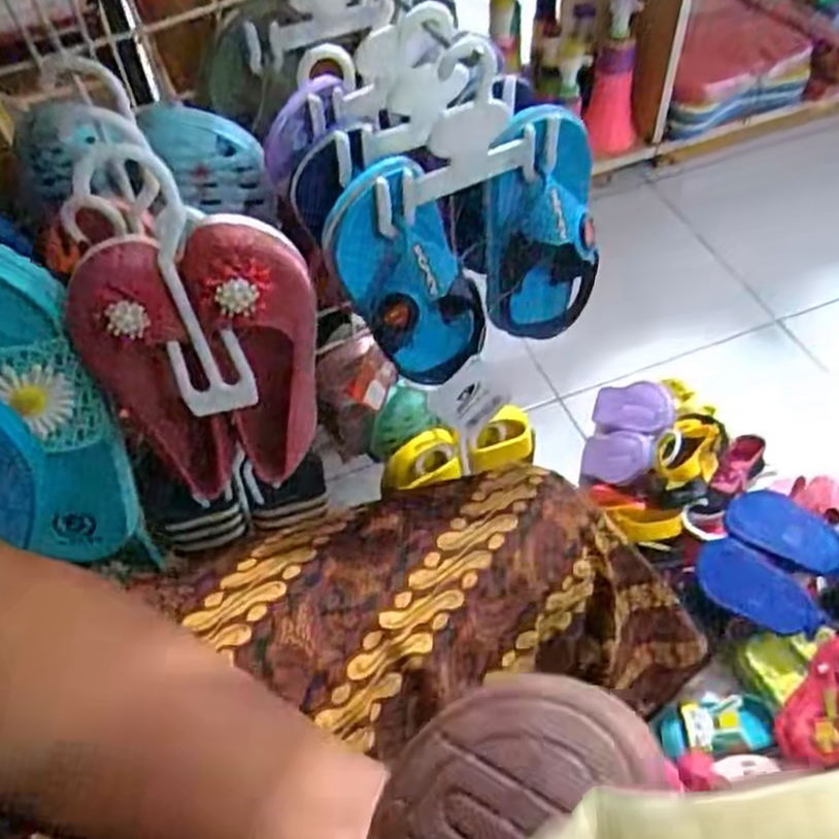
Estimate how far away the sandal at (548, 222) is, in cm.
47.4
